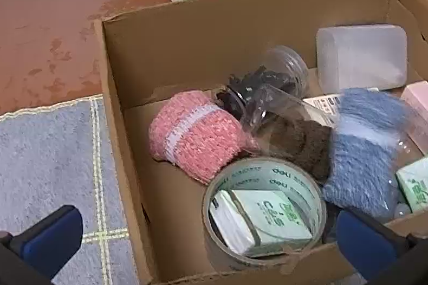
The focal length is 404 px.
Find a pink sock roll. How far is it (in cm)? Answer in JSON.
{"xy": [196, 135], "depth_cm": 28.2}
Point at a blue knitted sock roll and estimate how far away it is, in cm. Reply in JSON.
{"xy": [361, 162], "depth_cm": 23.1}
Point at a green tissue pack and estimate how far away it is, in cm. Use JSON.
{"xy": [263, 219], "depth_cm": 23.1}
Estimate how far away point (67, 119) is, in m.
0.334
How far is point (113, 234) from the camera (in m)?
0.266
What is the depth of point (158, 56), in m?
0.308
